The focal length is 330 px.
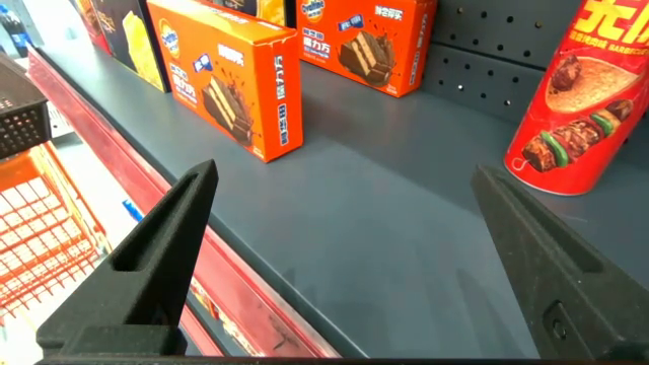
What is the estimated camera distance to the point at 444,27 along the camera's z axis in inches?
14.05

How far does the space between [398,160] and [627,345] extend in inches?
9.54

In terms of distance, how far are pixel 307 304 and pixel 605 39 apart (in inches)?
9.32

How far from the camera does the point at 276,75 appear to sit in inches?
9.34

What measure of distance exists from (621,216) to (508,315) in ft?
0.521

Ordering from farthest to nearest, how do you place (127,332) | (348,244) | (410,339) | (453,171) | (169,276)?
1. (453,171)
2. (348,244)
3. (410,339)
4. (169,276)
5. (127,332)

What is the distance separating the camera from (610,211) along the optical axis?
273mm

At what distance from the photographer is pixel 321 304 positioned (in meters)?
0.192

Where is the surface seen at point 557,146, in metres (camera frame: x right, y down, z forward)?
(0.177, -0.026, 0.249)

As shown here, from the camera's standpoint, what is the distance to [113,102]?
14.22 inches

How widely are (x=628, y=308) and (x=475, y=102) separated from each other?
0.340m

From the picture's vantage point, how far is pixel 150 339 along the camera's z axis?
0.060m

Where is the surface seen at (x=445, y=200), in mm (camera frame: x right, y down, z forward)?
(99, 16, 268)

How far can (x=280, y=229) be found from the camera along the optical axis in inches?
9.24

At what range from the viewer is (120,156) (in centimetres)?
31.4

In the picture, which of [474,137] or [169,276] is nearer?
[169,276]

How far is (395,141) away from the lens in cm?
32.3

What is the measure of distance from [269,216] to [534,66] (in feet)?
0.963

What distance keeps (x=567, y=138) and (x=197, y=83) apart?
0.304 meters

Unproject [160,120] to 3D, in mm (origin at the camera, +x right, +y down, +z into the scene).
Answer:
(-161, -61, 334)

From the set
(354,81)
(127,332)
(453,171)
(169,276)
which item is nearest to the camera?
(127,332)

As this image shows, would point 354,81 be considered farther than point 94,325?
Yes
